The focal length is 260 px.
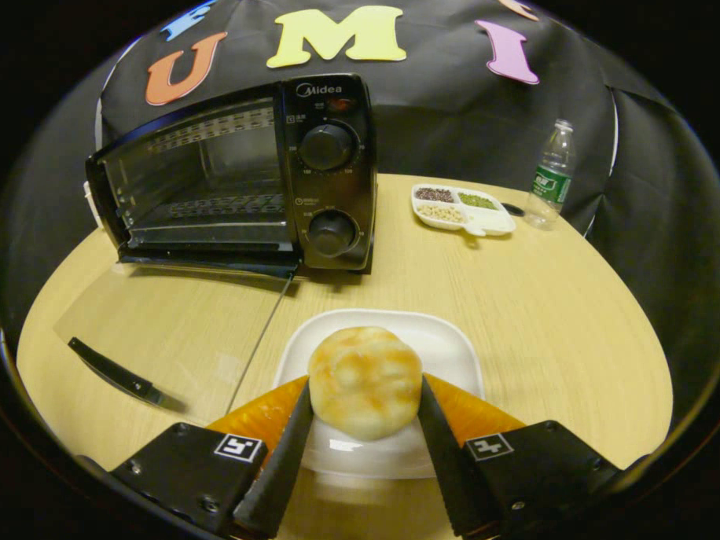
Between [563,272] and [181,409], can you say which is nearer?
[181,409]

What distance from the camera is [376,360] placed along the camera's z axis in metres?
0.124

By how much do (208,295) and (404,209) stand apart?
1.019ft

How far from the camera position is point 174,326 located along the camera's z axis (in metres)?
0.193

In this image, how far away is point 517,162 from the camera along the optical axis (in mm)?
534

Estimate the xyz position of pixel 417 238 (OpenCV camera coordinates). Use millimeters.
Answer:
(75, -47, 321)

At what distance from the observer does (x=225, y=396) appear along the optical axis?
0.480 ft

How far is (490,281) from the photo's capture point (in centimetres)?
25.2

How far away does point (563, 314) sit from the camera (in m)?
0.206

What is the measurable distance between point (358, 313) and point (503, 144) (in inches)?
25.40

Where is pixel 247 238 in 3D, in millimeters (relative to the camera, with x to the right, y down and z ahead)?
(-109, -36, 227)

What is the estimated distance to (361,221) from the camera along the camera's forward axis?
0.197 metres

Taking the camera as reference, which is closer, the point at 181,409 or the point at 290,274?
the point at 181,409

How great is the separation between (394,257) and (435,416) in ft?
0.711

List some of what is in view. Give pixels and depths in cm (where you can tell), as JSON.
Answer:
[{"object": "wooden table", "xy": [549, 306], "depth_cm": 21.7}, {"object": "door handle", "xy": [117, 375]}, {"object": "white square plate", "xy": [449, 344], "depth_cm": 18.8}, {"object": "round bun", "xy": [365, 391], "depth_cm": 11.2}, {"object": "black electric oven", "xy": [235, 177]}, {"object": "plastic bottle", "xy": [551, 177], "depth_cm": 28.3}]

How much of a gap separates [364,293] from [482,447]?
0.635 feet

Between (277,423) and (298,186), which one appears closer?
(277,423)

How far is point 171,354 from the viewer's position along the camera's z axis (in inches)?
6.63
